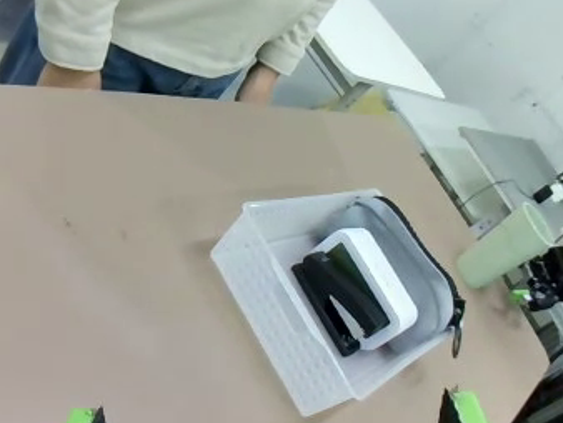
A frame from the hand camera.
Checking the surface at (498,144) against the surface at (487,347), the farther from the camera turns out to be the surface at (498,144).
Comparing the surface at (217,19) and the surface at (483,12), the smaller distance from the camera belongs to the surface at (217,19).
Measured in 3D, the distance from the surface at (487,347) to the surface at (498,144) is 6 feet.
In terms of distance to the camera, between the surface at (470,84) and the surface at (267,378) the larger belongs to the surface at (470,84).
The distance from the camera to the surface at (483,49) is 10 feet.
